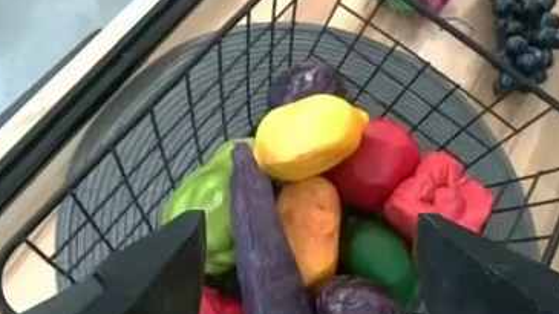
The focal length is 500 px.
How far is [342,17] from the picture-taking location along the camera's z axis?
1.470ft

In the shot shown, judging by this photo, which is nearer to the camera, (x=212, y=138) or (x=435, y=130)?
(x=212, y=138)

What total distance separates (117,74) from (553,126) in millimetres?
387

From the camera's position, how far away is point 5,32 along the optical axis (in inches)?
50.81

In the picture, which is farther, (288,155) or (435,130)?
(435,130)

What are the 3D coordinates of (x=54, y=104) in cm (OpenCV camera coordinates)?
(-16.4, -3.8, 35.8)

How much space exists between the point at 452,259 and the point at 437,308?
13 millimetres

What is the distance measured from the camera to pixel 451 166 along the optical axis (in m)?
0.330

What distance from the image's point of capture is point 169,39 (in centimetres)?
40.9

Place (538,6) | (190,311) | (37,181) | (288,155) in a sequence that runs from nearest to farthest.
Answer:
(190,311), (288,155), (37,181), (538,6)

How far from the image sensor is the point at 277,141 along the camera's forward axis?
31.1 centimetres

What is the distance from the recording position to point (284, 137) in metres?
0.310

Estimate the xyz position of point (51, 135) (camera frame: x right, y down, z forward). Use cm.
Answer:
(-16.4, -1.6, 35.4)

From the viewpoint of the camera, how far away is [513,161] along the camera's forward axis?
43.5 centimetres

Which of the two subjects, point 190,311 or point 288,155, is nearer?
point 190,311

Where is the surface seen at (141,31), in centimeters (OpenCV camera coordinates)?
(-11.2, -10.2, 39.9)

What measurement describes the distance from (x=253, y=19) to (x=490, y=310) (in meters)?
0.385

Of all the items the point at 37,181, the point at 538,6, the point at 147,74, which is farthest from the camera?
the point at 538,6

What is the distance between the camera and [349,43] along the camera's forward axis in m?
0.437

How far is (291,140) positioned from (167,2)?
188mm

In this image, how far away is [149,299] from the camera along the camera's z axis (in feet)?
0.225

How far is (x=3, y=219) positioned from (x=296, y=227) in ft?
0.653

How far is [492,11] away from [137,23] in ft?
1.090
